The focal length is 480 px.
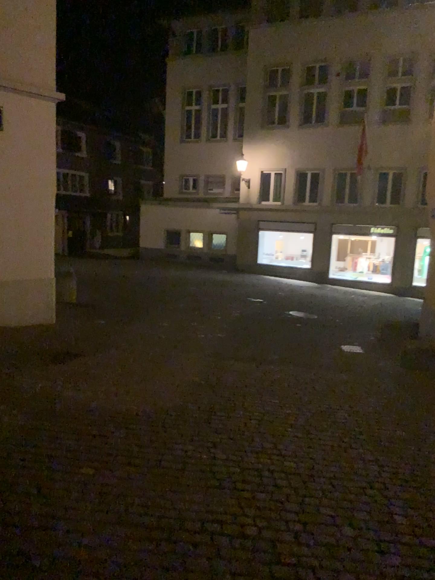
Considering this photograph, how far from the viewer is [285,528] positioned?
268 cm

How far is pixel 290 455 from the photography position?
144 inches

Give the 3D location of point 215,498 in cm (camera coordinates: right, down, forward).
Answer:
(-1, 130, 293)

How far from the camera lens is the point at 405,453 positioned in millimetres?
3883

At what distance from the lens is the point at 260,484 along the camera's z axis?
3.15m

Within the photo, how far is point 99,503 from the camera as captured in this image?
9.09ft

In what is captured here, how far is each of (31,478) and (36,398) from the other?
1.46 m

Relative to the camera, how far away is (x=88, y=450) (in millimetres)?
3439

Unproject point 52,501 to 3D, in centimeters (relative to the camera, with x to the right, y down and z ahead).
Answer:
(-94, 124, 276)

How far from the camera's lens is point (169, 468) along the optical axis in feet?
10.7

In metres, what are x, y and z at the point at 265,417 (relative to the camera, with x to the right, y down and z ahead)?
(0.45, 1.24, 4.48)

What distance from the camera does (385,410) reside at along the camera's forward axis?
4883mm

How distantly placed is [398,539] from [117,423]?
7.41 ft

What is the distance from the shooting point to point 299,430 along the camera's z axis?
4191 millimetres
